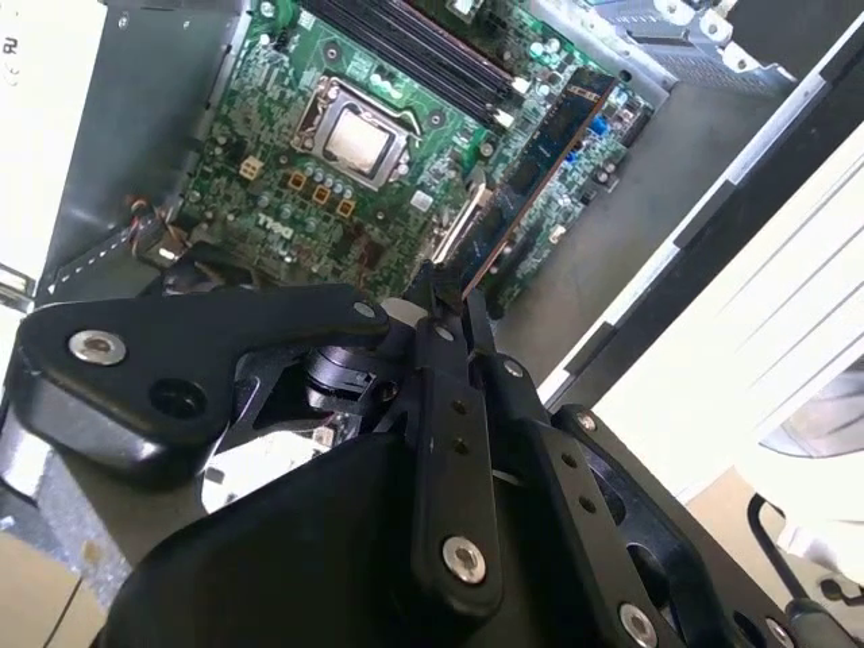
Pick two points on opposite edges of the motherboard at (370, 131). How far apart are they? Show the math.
Physical size ≈ 24.7 cm
Edges: (230, 77), (577, 213)
Apparent size = √((577 − 230)² + (213 − 77)²) = 373 px
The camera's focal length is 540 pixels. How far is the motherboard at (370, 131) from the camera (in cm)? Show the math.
Depth = focal length × physical size / apparent size = 540 × 24.7 / 373 = 35.8 cm
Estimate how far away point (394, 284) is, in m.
0.406
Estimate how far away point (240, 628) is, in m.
0.052
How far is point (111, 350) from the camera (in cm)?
6.9
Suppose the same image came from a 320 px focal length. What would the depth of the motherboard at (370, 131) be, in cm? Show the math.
Depth = focal length × physical size / apparent size = 320 × 24.7 / 373 = 21.2 cm
